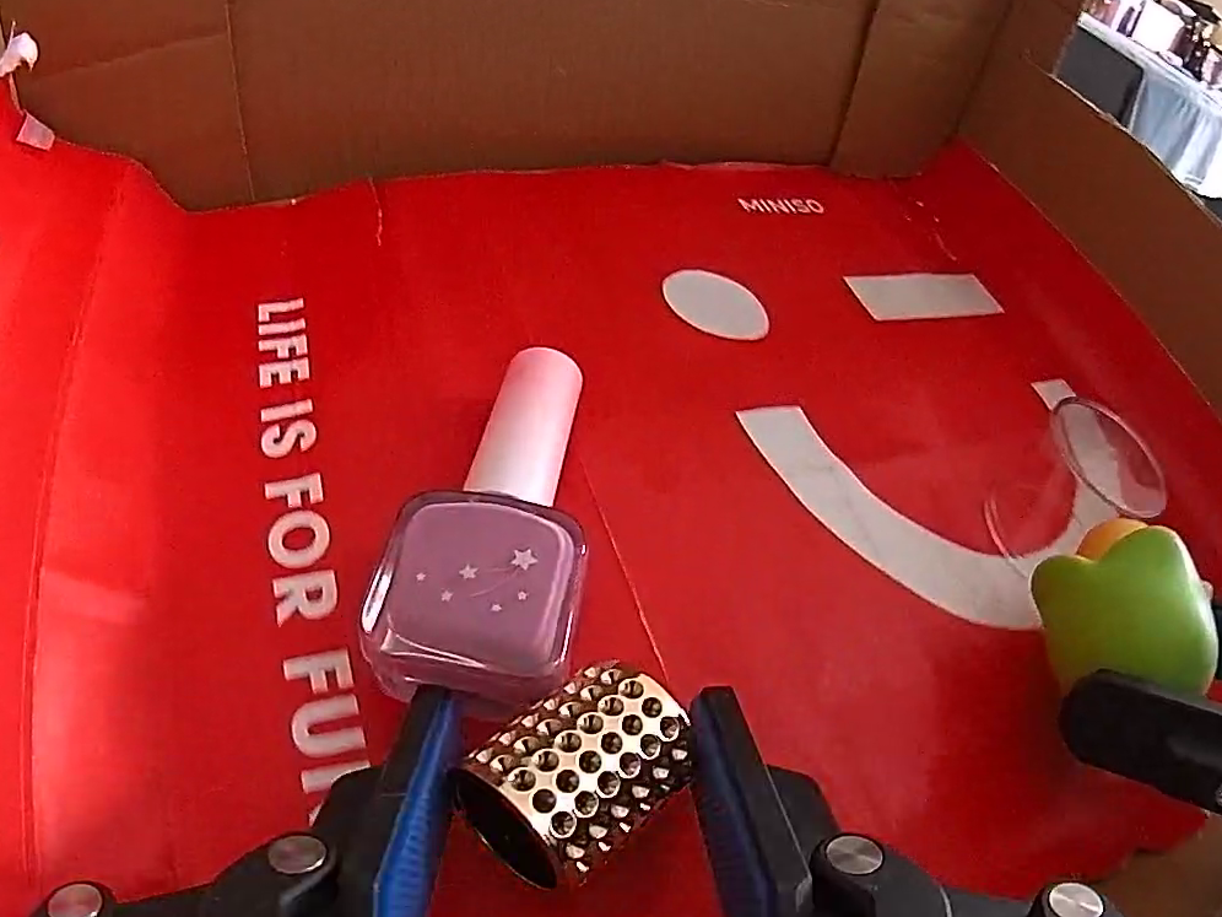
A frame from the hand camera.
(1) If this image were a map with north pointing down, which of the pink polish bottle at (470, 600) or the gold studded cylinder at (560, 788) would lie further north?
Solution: the gold studded cylinder
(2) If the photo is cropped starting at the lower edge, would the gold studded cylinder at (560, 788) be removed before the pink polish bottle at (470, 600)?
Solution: yes
